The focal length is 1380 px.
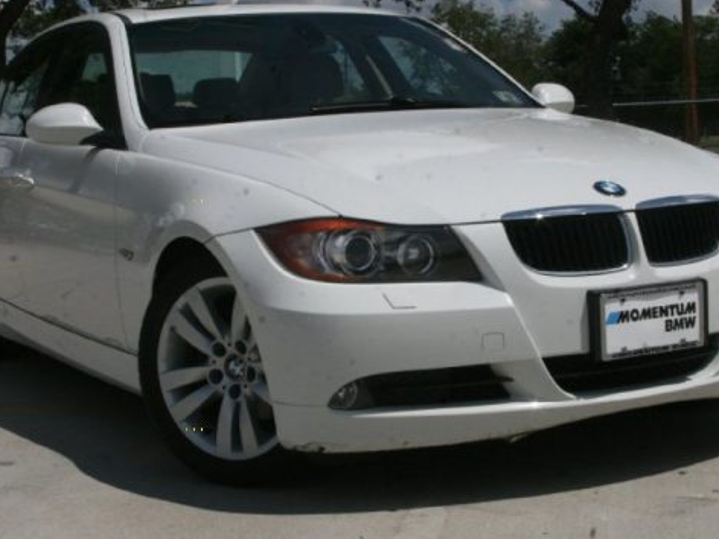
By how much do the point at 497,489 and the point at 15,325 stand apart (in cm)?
274

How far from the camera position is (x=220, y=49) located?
558 cm

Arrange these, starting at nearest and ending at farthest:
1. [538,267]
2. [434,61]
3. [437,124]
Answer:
[538,267] → [437,124] → [434,61]

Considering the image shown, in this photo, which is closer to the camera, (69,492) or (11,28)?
(69,492)

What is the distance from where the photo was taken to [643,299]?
164 inches

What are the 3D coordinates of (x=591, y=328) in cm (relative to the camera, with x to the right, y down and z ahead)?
(69, 17, 409)

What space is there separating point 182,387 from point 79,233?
0.95 meters

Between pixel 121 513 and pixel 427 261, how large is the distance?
125 cm

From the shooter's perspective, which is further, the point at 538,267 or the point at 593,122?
the point at 593,122

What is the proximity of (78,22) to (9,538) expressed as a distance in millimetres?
2809

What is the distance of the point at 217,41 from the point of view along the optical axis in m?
5.61

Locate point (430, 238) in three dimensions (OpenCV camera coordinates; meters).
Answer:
(0.21, -0.09, 4.04)

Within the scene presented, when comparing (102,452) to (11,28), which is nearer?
(102,452)

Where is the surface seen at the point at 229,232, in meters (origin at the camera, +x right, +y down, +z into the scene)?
(-0.40, -0.11, 4.24)

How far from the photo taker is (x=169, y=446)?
15.3ft

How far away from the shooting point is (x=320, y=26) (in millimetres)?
5807

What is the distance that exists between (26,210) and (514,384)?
2.60 m

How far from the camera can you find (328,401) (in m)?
4.03

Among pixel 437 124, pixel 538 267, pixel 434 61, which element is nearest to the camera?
pixel 538 267

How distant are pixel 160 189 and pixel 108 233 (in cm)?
42

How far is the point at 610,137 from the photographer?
4.92 m

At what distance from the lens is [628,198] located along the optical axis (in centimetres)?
427

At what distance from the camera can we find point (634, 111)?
17.3 m
